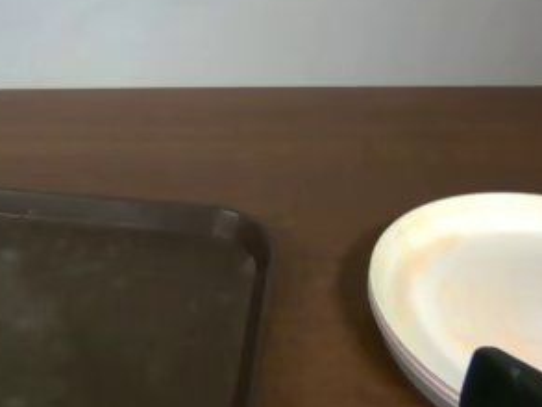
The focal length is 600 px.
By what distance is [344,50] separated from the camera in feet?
1.98

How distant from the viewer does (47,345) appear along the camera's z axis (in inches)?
12.54

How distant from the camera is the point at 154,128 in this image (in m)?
0.54

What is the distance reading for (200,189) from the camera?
456 mm

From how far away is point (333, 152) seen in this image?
20.11 inches

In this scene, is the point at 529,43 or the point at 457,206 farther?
the point at 529,43

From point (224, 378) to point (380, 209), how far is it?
0.19m

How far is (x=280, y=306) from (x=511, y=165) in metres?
0.24

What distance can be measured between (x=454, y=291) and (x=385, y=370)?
7.2cm

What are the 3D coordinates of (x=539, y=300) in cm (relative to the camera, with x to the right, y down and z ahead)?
(14.4, 5.2, 36.0)

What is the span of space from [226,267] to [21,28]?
1.223ft

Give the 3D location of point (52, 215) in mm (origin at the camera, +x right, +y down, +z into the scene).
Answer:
(-156, 9, 414)

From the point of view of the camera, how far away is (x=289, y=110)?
575 millimetres

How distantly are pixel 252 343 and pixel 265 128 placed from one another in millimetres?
261

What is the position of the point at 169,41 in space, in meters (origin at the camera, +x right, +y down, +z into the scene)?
(-0.103, -0.164, 0.591)

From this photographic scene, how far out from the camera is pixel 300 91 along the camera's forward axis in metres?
0.61

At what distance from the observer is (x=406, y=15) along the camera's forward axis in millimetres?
585

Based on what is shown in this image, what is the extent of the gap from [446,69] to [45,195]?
0.41 meters

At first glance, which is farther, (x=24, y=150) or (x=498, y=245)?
(x=24, y=150)

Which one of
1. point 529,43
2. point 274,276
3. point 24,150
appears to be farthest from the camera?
point 529,43

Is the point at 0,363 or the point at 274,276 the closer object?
the point at 0,363

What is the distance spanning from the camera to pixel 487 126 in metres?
0.56

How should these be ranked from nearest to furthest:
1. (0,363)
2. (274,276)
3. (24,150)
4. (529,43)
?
(0,363) < (274,276) < (24,150) < (529,43)
